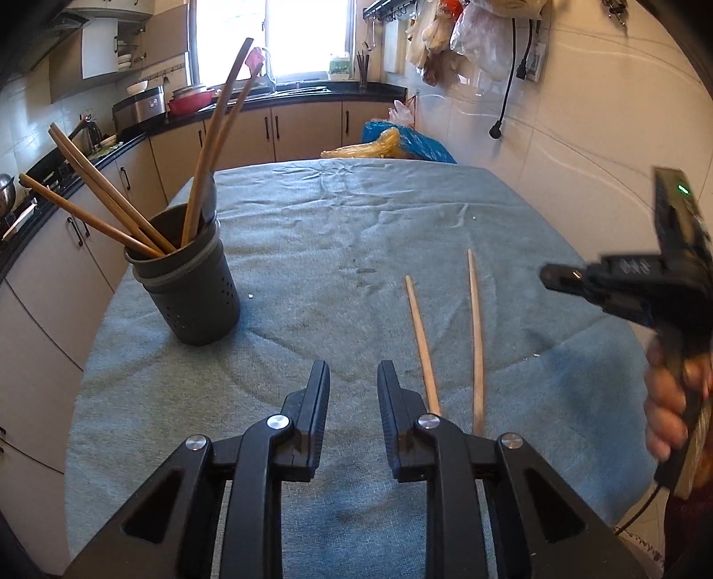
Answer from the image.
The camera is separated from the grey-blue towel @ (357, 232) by 33.9 centimeters.
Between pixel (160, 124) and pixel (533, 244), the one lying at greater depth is pixel (160, 124).
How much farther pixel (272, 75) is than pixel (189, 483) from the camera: 118.3 centimeters.
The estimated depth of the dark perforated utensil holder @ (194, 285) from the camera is 17.4 centimeters.
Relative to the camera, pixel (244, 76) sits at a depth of 133.4 centimeters.
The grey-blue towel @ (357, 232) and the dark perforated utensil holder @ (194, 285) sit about 21.6 centimeters from each other.
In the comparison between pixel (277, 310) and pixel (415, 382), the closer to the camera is pixel (415, 382).
